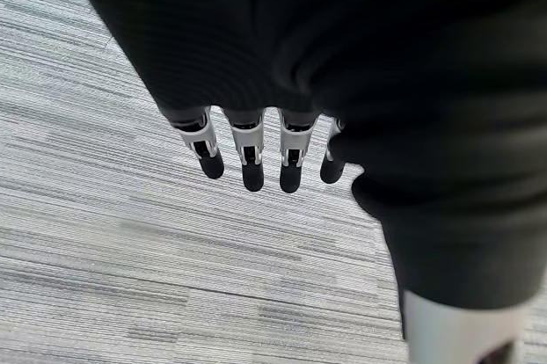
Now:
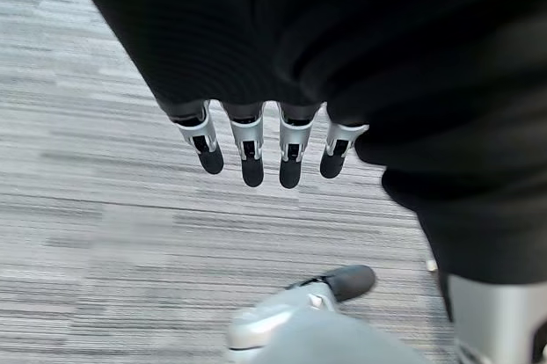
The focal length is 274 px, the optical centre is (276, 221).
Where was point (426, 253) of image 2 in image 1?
hidden
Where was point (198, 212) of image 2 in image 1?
[284, 306]
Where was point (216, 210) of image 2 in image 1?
[302, 305]
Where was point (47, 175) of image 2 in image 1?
[128, 251]
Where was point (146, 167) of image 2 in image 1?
[231, 248]
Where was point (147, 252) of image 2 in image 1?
[232, 351]
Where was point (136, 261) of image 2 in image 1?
[221, 360]
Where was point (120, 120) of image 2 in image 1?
[205, 192]
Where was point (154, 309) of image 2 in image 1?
out of view
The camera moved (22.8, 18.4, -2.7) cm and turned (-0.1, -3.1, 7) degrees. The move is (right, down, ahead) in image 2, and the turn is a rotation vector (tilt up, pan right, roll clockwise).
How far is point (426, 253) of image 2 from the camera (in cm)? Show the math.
Same point in image 1: hidden, so can't triangulate
Estimated depth ≈ 61.0 cm
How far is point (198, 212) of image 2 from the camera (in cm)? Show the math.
Same point in image 1: (284, 306)
Lens distortion: small
With the camera's turn undone = (284, 306) rotated by (0.1, 3.1, -7) degrees = (309, 303)
Disparity in x = 309 - 198 = 111 px
Pixels from centre = 309 - 276 = 33 px
Depth = (focal length · move right - pixels from centre · move ahead) / disparity = (274 · 22.8 - 33 · (-2.7)) / 111 = (6247.2 - (-89.1)) / 111 = 6336.3 / 111 = 57.1 cm
